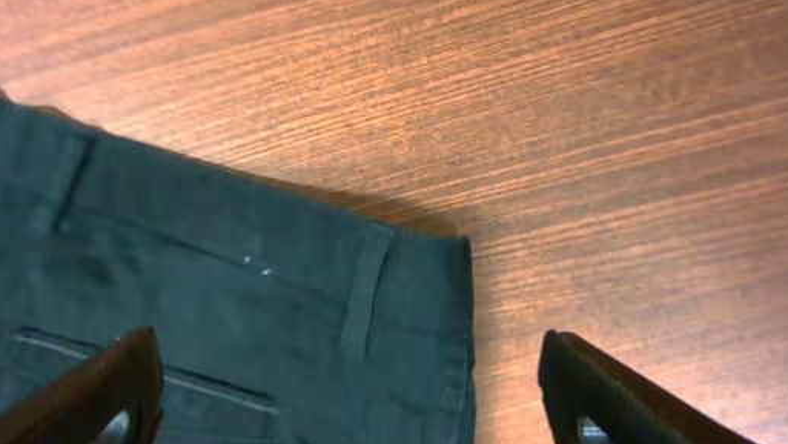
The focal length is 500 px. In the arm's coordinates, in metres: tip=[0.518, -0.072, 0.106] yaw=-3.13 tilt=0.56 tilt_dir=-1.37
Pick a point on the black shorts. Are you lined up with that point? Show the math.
Black shorts: at (63, 238)
Going straight down, the gripper lands at: (394, 285)
Error right in the image ~ -0.158 m
Error up in the image ~ 0.018 m
Image right, in the arm's axes = (cos(yaw), sin(yaw)) = (cos(-3.13), sin(-3.13)) = (-1.000, -0.012)
Image up, in the arm's axes = (-sin(yaw), cos(yaw)) = (0.012, -1.000)
Move = error right * image right + error up * image up = -0.158 * (-1.000, -0.012) + 0.018 * (0.012, -1.000) = (0.158, -0.016) m
Target = tip + move = (0.518, -0.072) + (0.158, -0.016) = (0.676, -0.088) m
Distance to move = sqrt(0.158**2 + (-0.016)**2) = 0.159 m
Lined up (within 0.02 m)? 0.159 >= 0.02, so no
